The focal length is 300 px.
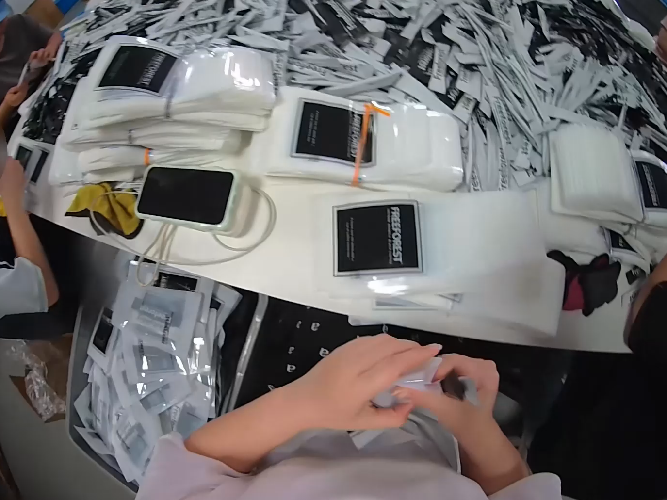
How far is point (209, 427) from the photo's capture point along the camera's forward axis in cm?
26.3

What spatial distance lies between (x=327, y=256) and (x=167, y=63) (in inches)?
13.12

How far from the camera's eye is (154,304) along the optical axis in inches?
18.93

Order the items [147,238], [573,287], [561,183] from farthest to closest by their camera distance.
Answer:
[147,238] > [573,287] > [561,183]

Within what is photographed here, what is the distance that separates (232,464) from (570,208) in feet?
1.594

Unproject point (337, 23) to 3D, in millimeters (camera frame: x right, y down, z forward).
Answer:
(7, -339, 353)

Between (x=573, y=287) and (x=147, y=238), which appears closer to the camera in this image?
(x=573, y=287)

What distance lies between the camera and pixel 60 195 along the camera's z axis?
1.323 ft

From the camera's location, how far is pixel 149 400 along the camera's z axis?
439mm

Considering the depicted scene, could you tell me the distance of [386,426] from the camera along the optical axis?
21.8 cm

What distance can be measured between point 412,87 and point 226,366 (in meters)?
0.516

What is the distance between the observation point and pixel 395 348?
0.221m

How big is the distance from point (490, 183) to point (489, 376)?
0.869 ft

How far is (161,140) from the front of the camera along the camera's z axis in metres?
0.328

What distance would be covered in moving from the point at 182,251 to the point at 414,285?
314 mm

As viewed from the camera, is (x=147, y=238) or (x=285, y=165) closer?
(x=285, y=165)

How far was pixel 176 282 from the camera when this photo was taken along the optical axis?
504mm

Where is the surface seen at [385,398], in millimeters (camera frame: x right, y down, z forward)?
(44, 126, 228)

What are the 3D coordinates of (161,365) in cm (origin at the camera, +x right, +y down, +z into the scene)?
(-31.5, 21.6, 45.5)

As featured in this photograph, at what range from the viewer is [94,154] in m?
0.332

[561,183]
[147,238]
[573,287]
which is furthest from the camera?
[147,238]

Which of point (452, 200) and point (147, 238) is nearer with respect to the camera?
point (452, 200)

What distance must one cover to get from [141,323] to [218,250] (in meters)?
0.265
